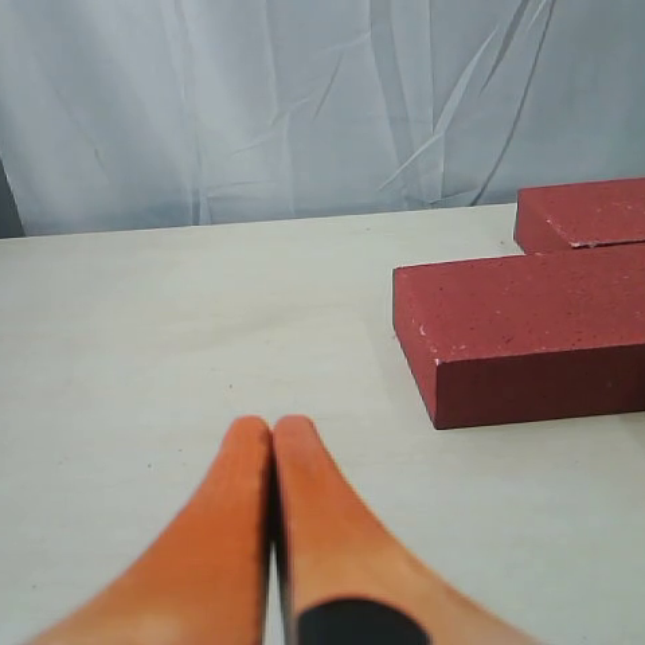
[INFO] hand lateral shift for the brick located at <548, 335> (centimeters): 16.4 to the right
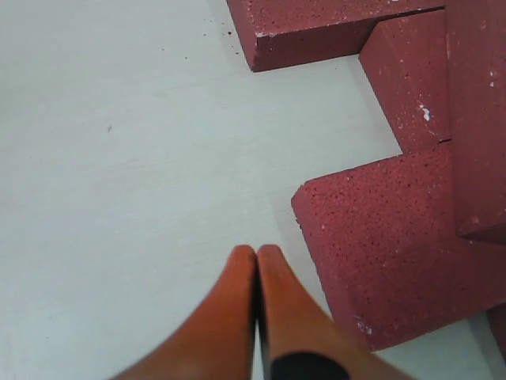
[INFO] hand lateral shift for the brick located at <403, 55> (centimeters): 12.7 to the right
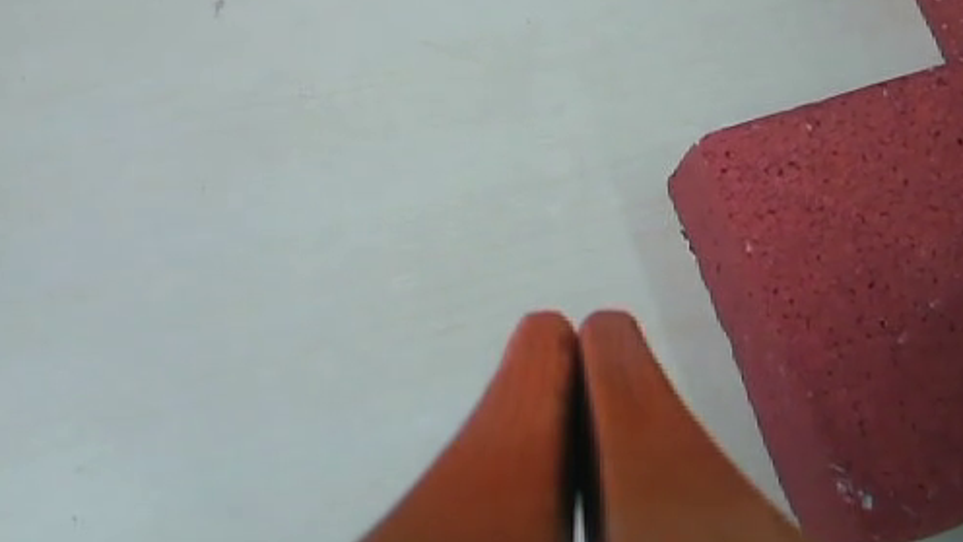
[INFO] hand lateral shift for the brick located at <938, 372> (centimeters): 9.9 to the right
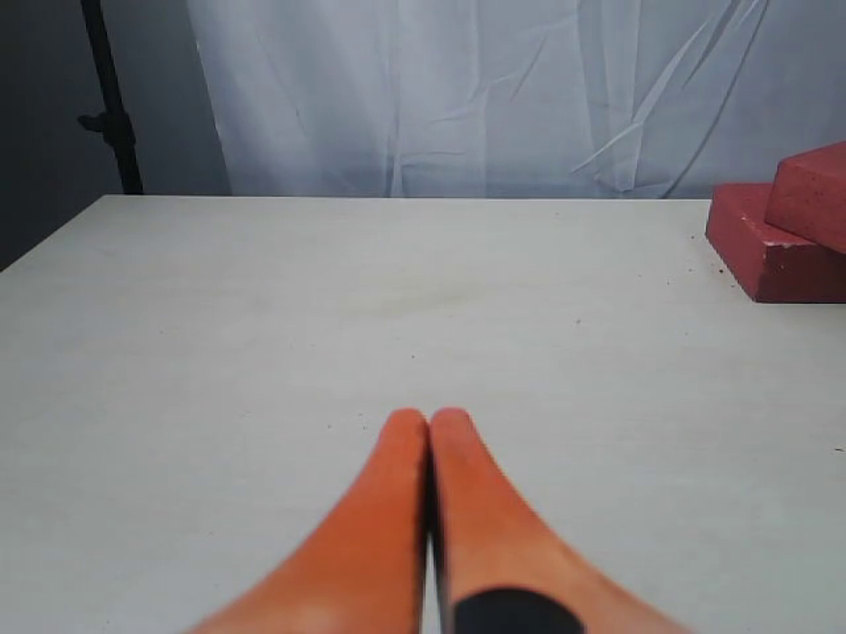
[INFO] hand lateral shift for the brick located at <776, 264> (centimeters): 25.7 to the right
